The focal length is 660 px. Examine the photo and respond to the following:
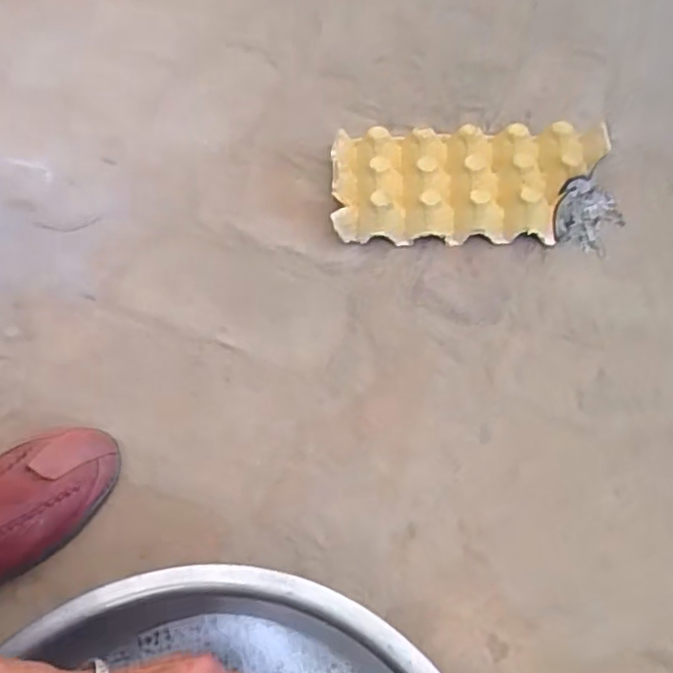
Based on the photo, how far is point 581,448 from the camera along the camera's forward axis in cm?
54.7

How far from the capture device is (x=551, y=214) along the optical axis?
64.8 centimetres

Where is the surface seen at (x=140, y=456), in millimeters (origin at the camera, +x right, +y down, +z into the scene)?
(-165, 101, 555)

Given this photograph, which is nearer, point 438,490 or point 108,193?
point 438,490

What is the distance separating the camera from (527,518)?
51.4 cm

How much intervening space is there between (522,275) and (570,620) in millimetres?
319

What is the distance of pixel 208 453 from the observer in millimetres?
557

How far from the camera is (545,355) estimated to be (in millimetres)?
601

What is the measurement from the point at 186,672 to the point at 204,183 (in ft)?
1.708

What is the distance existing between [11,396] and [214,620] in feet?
1.006

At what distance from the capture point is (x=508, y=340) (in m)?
0.611

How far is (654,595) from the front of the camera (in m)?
0.469

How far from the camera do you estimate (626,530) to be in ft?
1.646

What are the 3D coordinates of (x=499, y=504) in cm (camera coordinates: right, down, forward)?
(12.9, 13.3, 52.3)

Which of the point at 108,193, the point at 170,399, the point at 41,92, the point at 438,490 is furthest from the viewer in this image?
the point at 41,92

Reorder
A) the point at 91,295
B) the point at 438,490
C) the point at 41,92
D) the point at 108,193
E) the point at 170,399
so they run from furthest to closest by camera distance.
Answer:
the point at 41,92 > the point at 108,193 > the point at 91,295 > the point at 170,399 > the point at 438,490

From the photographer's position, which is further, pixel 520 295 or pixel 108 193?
pixel 108 193

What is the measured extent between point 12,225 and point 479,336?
50.1 centimetres

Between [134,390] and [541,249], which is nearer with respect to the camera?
[134,390]

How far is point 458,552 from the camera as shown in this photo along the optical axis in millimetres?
504

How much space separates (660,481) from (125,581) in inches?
15.92

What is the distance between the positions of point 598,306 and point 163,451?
420mm

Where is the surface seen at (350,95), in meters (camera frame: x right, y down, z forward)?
(0.017, -0.293, 0.802)
